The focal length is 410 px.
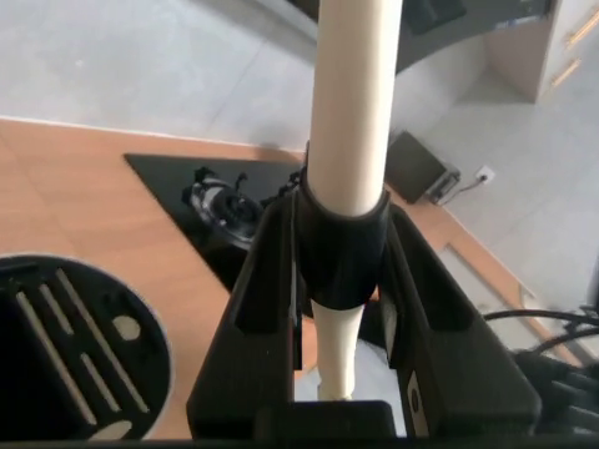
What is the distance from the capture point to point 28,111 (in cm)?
62.0

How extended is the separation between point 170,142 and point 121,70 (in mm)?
185

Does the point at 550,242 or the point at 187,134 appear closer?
the point at 187,134

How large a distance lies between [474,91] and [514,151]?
34.1 centimetres

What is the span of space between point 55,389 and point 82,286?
79 mm

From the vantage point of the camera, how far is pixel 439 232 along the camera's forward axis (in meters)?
1.62

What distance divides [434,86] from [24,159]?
4.873 ft

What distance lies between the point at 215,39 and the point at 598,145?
173.1 cm

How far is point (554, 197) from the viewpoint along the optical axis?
5.912ft

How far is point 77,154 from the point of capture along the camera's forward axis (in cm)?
63.5

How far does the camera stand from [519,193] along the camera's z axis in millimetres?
1859

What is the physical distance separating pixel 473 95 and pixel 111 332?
2.03 metres

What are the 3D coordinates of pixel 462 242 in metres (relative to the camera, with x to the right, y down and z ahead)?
(0.690, 0.077, 1.723)

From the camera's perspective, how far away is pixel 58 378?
0.760ft

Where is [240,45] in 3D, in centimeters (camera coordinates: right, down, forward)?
(-11.7, -35.1, 80.8)

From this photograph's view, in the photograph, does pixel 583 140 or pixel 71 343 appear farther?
pixel 583 140

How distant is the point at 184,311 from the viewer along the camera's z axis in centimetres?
55.2

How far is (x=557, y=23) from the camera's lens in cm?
104.5

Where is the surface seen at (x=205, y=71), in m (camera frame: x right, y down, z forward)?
(-0.183, -0.296, 0.799)

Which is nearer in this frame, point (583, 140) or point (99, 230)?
point (99, 230)

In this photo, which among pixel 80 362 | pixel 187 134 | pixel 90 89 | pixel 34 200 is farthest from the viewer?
pixel 187 134

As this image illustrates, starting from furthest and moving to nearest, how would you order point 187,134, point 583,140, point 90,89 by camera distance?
1. point 583,140
2. point 187,134
3. point 90,89

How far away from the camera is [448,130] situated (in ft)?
6.53
